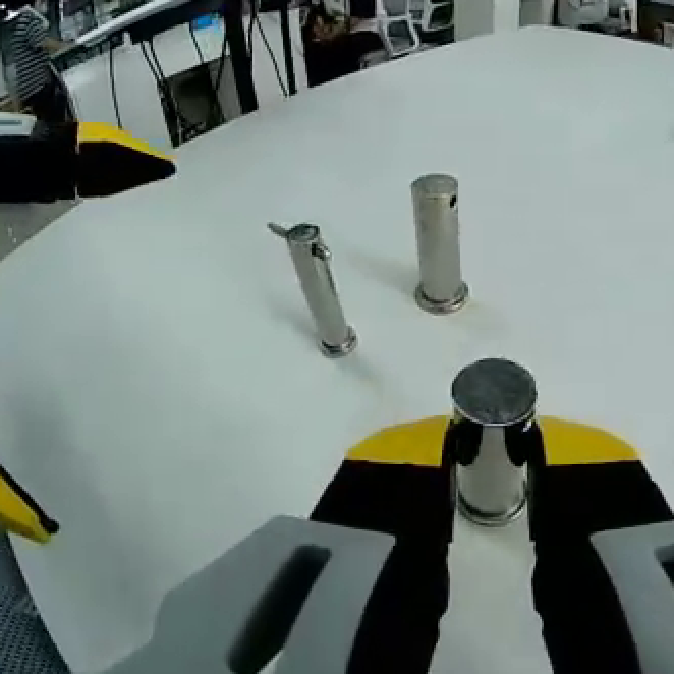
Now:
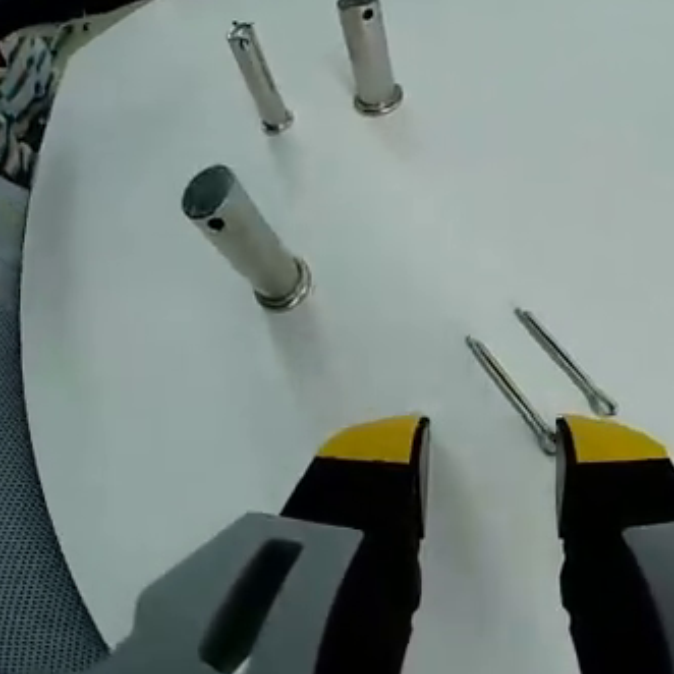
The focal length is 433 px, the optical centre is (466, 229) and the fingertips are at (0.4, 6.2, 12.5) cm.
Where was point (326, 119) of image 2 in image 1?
[398, 325]
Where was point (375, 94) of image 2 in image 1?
[445, 289]
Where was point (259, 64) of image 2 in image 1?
[325, 273]
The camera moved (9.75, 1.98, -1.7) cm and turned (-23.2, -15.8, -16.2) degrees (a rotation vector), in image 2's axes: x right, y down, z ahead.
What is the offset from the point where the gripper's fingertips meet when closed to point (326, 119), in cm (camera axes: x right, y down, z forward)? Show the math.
Same point in image 1: (398, 325)
Lens distortion: small
With the camera's turn undone = (398, 325) rotated by (23.2, 15.8, 16.2) degrees = (519, 143)
Shift in x = 519 - 326 = 193 px
Pixels from centre = 519 - 466 = 53 px
Depth = (focal length * move right - pixels from centre * move ahead) / shift = (433 * 9.75 - 53 * (-1.7)) / 193 = (4221.75 - (-90.1)) / 193 = 4311.85 / 193 = 22.3 cm
Right of the camera ≈ -7.7 cm
Down from the camera ≈ -6.1 cm
From the fingertips = (right, down, depth) - fingertips = (-7.7, -6.1, 22.3) - (0.4, 6.2, 12.5) = (-8.1, -12.3, 9.8) cm
Between the fingers? no
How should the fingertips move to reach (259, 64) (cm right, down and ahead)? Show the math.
Same point in image 1: (325, 273)
Lens distortion: too large to triangulate
Estimated depth ≈ 17.7 cm
Right of the camera ≈ -9.8 cm
Down from the camera ≈ -7.8 cm
From the fingertips = (right, down, depth) - fingertips = (-9.8, -7.8, 17.7) - (0.4, 6.2, 12.5) = (-10.2, -14.0, 5.2) cm
Between the fingers? no
